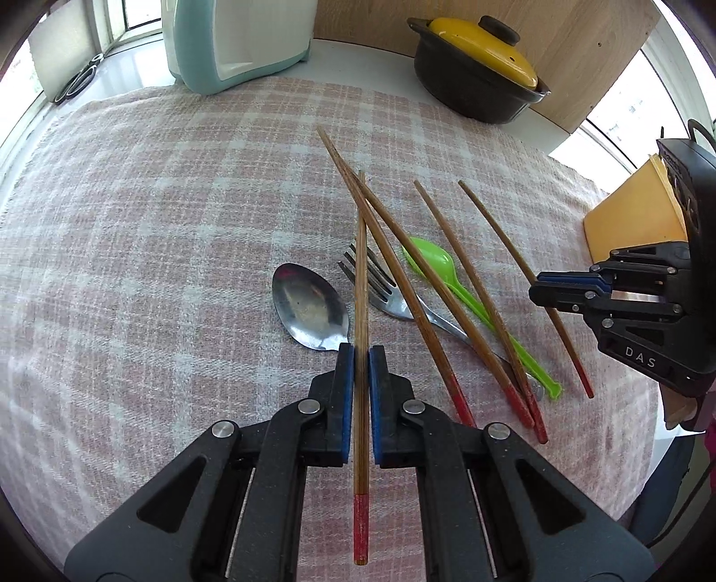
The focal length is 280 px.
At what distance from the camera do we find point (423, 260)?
0.166 m

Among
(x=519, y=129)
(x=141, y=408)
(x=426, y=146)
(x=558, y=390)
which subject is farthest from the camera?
(x=519, y=129)

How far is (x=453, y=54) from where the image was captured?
0.622 feet

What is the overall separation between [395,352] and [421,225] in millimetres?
89

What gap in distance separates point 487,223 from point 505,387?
0.127m

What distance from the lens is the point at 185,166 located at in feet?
0.526

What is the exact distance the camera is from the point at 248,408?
12.5cm

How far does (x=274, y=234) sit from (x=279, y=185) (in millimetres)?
38

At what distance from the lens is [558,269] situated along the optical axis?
211mm

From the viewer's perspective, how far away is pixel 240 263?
0.488 feet

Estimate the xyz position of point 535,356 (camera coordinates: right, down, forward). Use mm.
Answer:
(134, 55, 174)

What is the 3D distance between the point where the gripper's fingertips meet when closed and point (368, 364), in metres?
0.017

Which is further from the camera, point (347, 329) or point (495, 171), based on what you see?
point (495, 171)

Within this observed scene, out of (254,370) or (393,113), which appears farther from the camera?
(393,113)

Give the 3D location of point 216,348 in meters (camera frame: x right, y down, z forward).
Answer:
(-0.076, 0.035, 0.131)

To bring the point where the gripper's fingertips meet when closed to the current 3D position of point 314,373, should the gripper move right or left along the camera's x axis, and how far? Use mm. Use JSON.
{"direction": "left", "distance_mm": 23}

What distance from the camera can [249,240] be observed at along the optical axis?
154 millimetres

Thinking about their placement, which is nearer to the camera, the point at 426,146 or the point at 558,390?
the point at 558,390

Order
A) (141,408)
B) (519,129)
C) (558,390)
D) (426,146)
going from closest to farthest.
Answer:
(141,408), (558,390), (426,146), (519,129)

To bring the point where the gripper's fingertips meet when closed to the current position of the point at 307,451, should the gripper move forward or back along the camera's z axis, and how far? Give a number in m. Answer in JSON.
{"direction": "back", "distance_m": 0.068}

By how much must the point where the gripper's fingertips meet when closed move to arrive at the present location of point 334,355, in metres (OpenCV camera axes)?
(-0.013, 0.004, 0.015)

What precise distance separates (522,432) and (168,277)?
0.839 feet

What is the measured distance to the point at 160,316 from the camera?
0.127m

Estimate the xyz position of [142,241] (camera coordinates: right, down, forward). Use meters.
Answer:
(-0.140, -0.027, 0.137)

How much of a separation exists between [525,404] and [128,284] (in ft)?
0.899

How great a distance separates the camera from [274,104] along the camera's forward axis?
7.77 inches

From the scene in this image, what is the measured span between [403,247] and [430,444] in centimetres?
13.2
